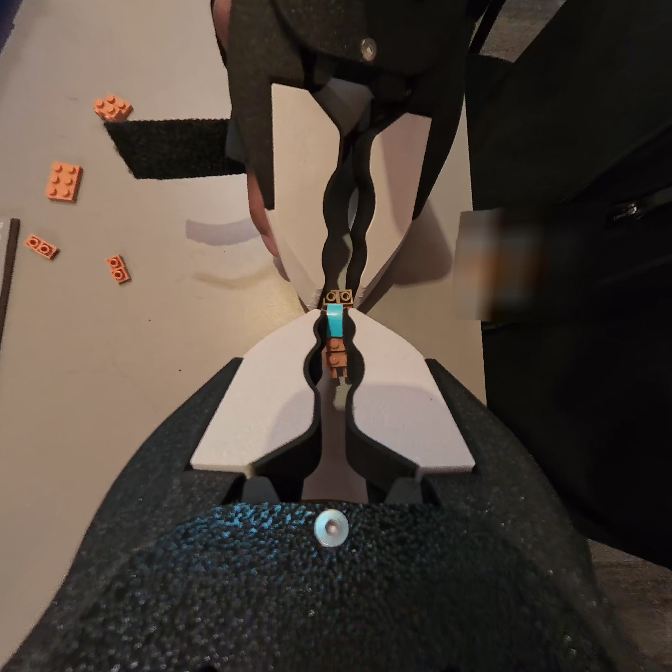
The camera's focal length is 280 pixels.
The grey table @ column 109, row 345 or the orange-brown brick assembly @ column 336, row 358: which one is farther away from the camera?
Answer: the grey table
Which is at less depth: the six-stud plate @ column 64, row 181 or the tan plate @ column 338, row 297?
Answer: the tan plate
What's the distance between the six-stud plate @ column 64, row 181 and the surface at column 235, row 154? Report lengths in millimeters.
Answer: 139 mm
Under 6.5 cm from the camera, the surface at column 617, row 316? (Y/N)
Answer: N
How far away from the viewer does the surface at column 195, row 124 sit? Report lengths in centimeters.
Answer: 12.3 cm
